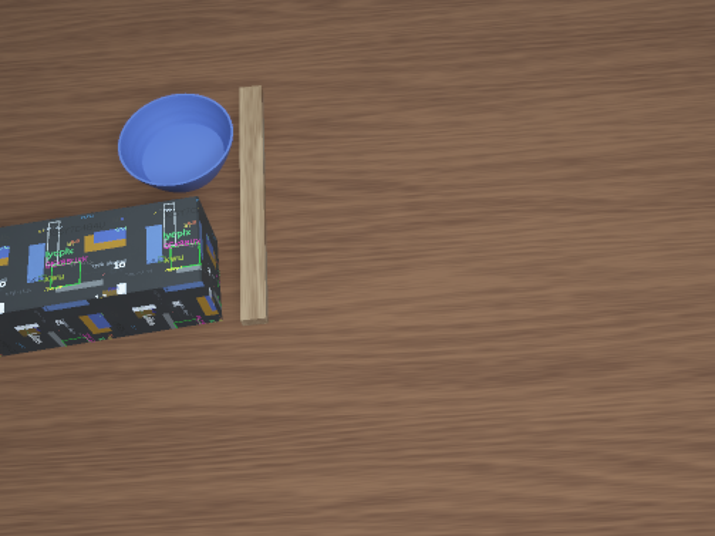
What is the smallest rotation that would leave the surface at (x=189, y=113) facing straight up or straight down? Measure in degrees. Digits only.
64

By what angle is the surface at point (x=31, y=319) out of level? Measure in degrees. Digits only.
90

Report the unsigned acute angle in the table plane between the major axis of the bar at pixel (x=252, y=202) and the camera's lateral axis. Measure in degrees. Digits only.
86

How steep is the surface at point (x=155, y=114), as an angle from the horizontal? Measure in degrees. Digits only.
67

